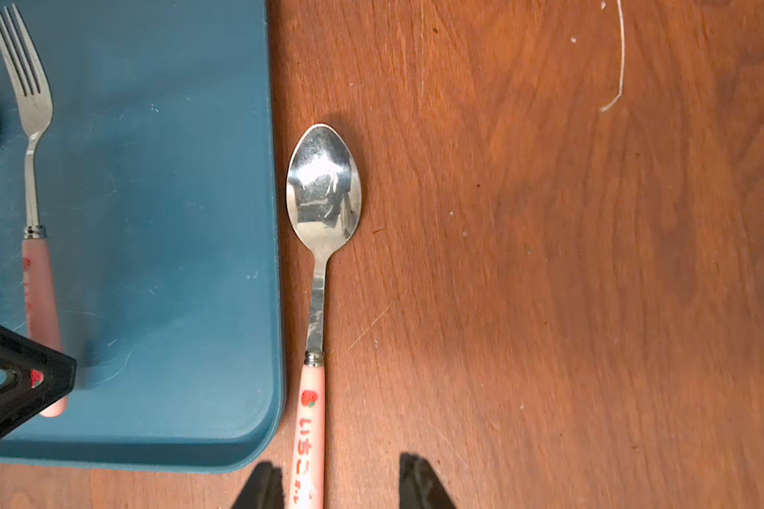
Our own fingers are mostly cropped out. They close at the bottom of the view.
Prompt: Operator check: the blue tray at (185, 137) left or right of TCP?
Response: Left.

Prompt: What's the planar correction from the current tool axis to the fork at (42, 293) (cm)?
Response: Go 16.0cm left and 3.0cm down.

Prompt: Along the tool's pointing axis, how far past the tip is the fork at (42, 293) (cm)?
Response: 12.3cm from the fingertips.

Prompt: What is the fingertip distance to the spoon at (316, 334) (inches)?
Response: Distance is 3.5in.

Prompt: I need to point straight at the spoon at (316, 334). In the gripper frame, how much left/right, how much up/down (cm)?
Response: Shift 1.4cm left and 2.4cm down.

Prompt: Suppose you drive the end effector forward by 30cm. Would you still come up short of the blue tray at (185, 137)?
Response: No

